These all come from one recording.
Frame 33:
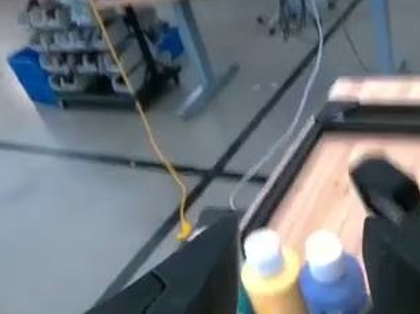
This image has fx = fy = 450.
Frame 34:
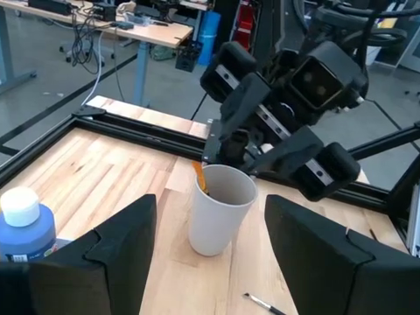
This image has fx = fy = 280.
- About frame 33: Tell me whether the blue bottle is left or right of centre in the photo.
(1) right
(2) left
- (1)
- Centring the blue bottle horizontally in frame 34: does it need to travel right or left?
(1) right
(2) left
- (1)
